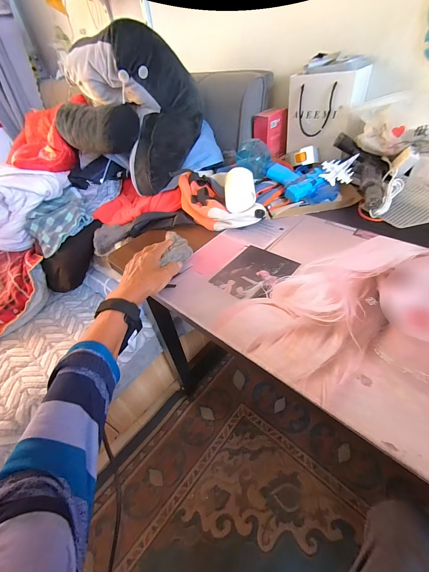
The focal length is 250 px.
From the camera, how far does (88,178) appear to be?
0.876m

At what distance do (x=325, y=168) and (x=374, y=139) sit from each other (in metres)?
0.123

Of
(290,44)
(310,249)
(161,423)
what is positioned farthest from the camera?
(161,423)

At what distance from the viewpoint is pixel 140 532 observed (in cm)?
81.7

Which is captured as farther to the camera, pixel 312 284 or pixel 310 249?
pixel 310 249

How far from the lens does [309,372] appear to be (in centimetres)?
34.0

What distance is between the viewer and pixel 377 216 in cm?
56.9

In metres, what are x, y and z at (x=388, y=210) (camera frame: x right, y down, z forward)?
(0.386, -0.166, 0.562)

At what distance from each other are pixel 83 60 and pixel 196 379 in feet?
3.720

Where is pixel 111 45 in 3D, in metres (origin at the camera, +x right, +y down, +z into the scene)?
(-0.247, -0.576, 0.606)

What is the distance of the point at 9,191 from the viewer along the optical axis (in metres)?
0.784

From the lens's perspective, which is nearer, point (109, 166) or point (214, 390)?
point (109, 166)

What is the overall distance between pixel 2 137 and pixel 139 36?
72.11 inches

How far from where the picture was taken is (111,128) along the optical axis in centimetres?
69.9

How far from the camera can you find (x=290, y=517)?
0.807 metres

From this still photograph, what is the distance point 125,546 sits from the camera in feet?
2.624

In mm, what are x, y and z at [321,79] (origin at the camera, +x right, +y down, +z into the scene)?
(269, -518, 635)

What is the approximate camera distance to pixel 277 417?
1011mm

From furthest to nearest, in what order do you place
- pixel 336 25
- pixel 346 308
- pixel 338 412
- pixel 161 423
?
pixel 161 423 → pixel 336 25 → pixel 346 308 → pixel 338 412

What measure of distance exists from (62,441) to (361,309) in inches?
16.77

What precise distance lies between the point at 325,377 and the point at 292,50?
981 mm

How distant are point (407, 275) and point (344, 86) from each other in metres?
0.500

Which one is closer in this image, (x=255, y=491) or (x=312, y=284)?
(x=312, y=284)
